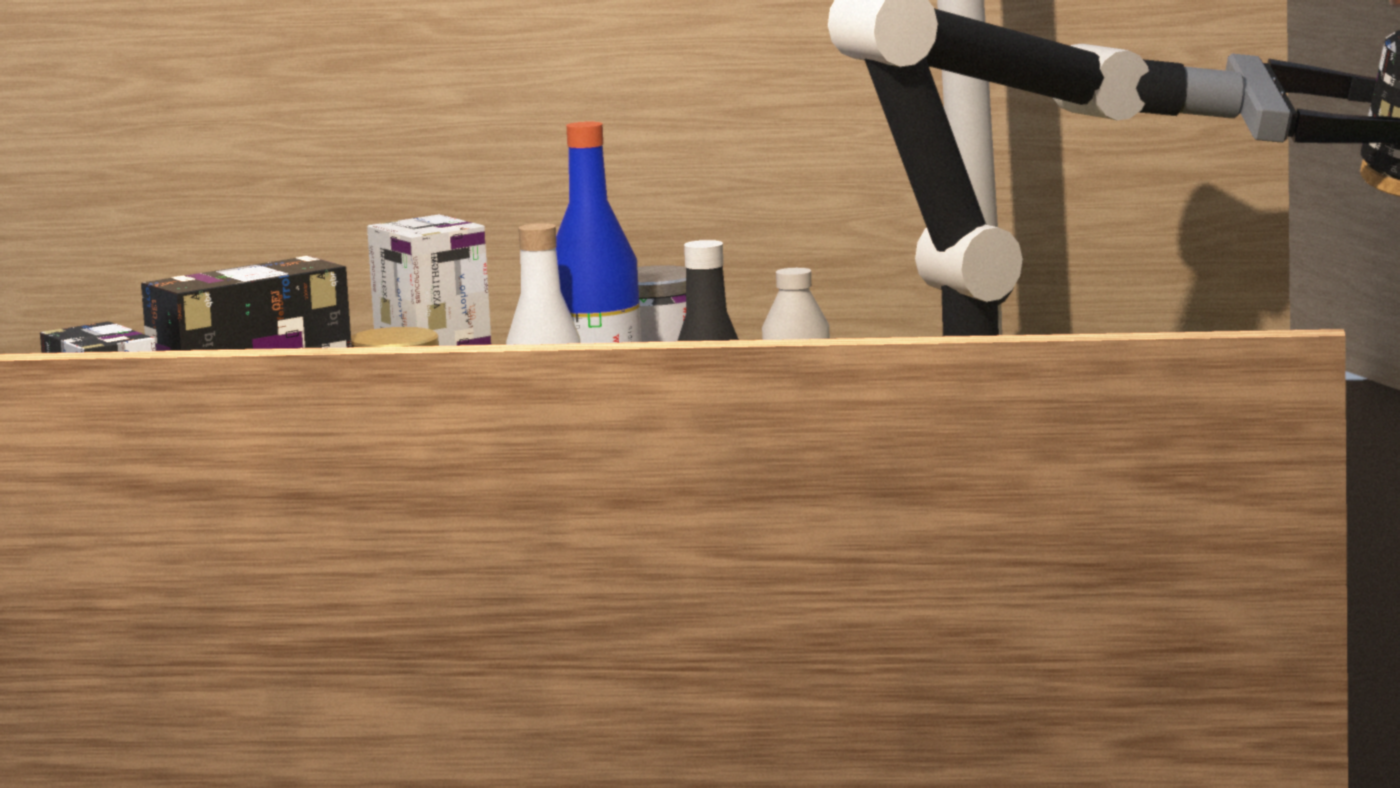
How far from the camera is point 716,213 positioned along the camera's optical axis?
137.68 inches

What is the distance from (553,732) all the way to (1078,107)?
0.921 meters

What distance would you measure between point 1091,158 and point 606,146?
460 mm

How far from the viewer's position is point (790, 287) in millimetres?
3107

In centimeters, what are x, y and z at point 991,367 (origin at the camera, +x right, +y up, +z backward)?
(19.1, 1.7, -240.2)

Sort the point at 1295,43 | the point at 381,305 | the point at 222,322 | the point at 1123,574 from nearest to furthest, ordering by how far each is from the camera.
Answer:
the point at 1123,574, the point at 222,322, the point at 381,305, the point at 1295,43

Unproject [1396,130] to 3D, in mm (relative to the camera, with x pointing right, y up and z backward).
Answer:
(597, 226, -3143)

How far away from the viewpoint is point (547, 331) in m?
2.955

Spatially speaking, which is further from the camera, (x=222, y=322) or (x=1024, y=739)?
(x=222, y=322)

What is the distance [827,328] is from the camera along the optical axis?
10.233 feet

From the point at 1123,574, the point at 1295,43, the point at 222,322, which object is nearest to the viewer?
the point at 1123,574

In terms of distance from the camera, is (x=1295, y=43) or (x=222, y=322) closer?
(x=222, y=322)

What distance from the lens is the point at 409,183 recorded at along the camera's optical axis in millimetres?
3527

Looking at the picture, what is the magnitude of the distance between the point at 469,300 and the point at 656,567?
70.5 cm

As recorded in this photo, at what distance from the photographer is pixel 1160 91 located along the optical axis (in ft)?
10.324

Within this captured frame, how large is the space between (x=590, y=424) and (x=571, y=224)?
0.600m

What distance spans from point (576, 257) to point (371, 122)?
56.8cm

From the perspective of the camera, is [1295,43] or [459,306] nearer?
[459,306]

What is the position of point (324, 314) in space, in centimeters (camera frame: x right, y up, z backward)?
(-30.7, 6.5, -299.8)

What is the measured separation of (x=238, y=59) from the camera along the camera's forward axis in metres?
3.519

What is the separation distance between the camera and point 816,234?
11.450 feet

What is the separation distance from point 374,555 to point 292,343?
0.537 meters

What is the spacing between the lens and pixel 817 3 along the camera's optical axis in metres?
3.440
